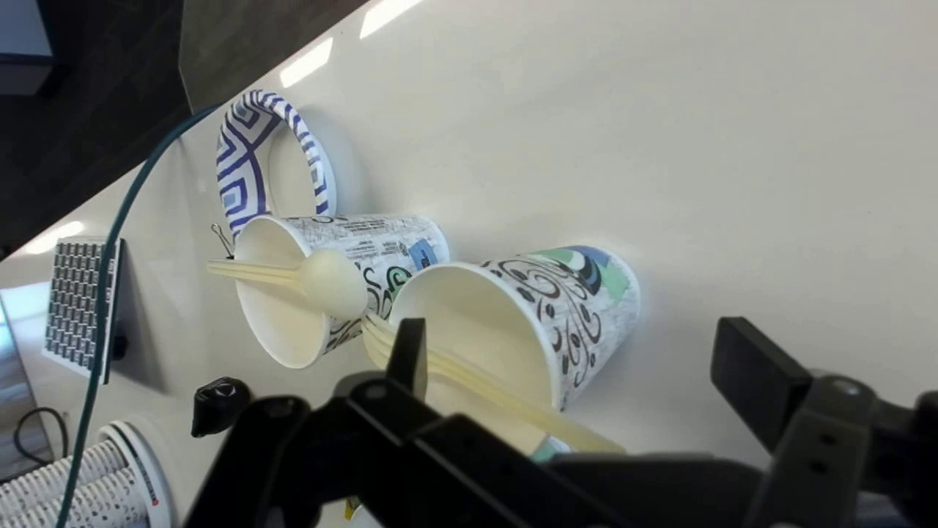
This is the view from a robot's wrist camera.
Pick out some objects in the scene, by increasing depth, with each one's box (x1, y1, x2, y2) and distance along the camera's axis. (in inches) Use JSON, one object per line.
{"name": "patterned paper cup", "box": [389, 246, 640, 409], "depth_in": 7.9}
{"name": "white plastic spoon", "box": [362, 313, 625, 452], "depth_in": 10.0}
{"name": "white plastic spoon", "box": [207, 249, 367, 320], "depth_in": 10.3}
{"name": "patterned paper cup", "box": [234, 215, 449, 368], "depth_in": 12.8}
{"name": "blue patterned paper bowl", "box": [216, 89, 336, 238], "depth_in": 17.9}
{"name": "small black object", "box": [191, 377, 251, 438], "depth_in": 23.7}
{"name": "small black object", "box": [111, 326, 129, 361], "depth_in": 34.2}

